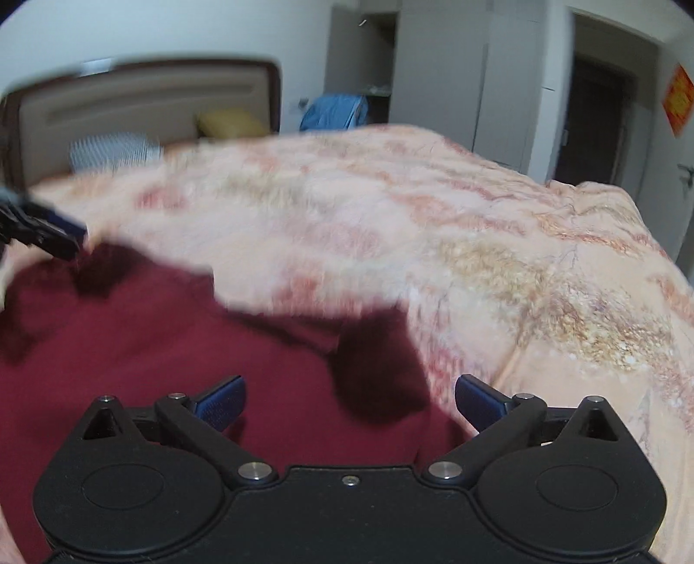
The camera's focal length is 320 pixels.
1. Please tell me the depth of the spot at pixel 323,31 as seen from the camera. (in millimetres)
2139
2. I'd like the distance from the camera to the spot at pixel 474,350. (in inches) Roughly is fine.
10
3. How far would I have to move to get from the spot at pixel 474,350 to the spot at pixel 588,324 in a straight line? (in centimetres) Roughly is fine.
16
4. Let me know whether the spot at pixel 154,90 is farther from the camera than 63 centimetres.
yes
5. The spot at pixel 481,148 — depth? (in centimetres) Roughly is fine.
234
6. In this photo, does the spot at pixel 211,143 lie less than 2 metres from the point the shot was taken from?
yes
